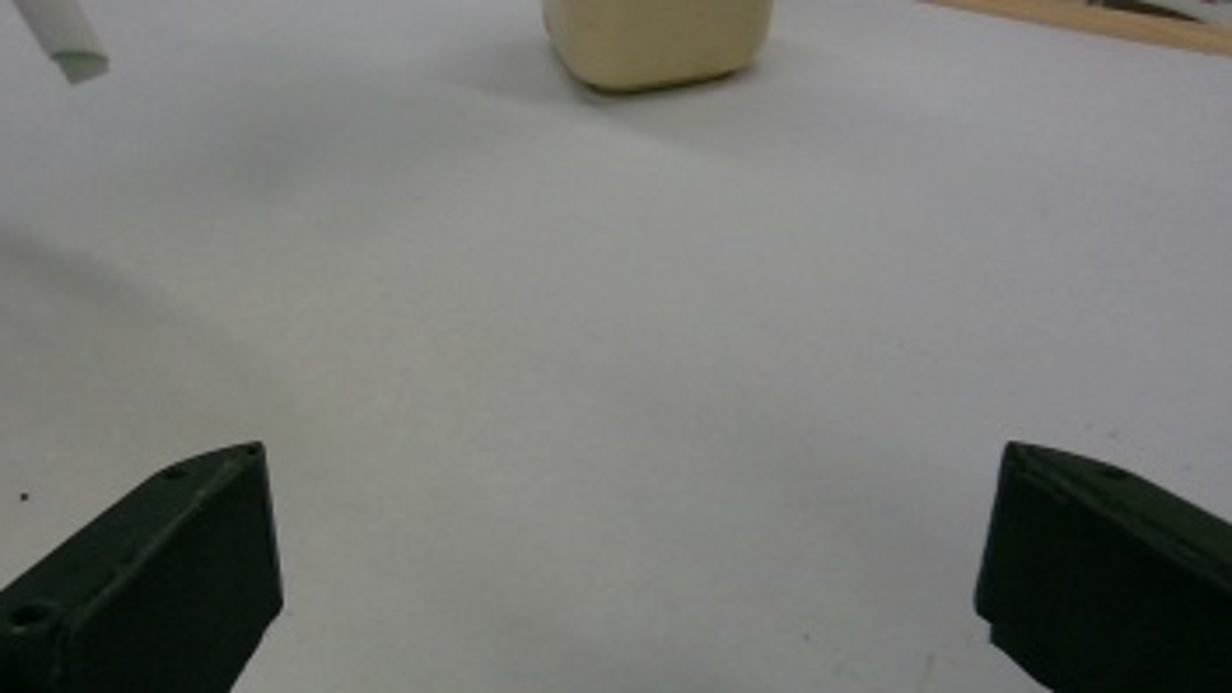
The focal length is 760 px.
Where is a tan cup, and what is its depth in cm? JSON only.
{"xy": [635, 43], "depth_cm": 28.3}
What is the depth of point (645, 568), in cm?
15.9
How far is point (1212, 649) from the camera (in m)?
0.061
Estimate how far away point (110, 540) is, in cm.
7.1
